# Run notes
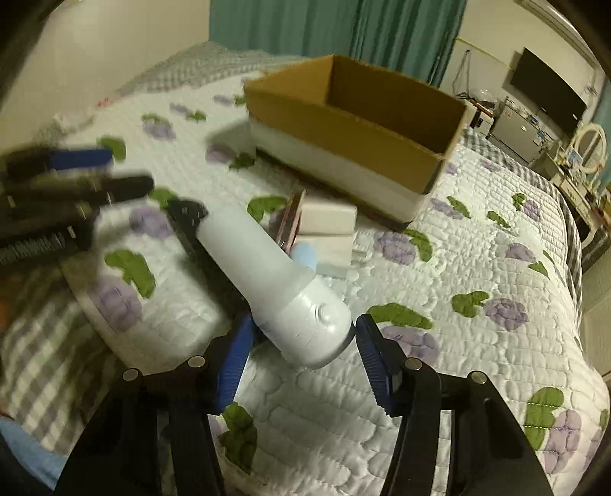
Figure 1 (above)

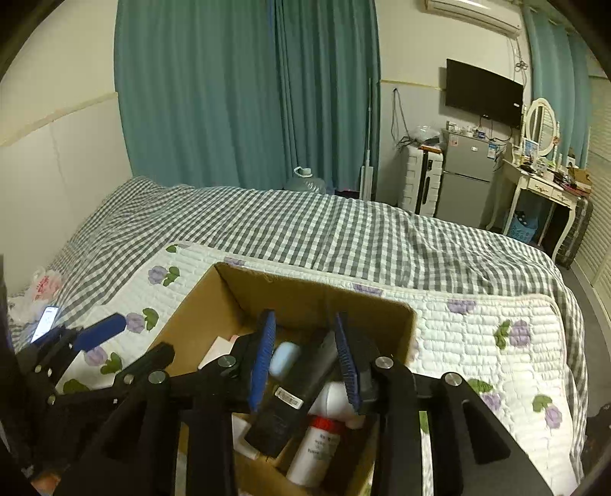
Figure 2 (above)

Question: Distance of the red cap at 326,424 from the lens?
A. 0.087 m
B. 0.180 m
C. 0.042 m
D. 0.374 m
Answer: B.

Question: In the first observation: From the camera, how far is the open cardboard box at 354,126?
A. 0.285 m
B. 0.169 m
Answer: B.

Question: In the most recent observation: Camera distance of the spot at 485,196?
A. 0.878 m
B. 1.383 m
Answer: B.

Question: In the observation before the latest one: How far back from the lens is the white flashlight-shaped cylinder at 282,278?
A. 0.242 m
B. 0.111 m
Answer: B.

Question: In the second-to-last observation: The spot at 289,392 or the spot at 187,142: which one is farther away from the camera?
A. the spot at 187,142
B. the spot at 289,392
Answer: A.

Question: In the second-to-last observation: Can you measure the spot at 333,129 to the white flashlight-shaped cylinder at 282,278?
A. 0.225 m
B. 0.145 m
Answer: B.

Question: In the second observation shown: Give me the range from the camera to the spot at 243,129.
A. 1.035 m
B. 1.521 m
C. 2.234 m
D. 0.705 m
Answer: B.

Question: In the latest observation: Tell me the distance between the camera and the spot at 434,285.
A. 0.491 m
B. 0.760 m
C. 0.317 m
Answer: C.

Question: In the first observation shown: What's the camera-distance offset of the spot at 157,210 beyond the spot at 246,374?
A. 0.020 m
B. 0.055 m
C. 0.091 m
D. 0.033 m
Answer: B.

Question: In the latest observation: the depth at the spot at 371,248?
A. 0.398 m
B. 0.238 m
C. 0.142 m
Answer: A.

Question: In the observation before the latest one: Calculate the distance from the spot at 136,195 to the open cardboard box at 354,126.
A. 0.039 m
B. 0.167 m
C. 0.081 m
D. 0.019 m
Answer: B.

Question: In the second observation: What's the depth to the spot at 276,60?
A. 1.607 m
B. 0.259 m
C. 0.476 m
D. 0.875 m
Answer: A.

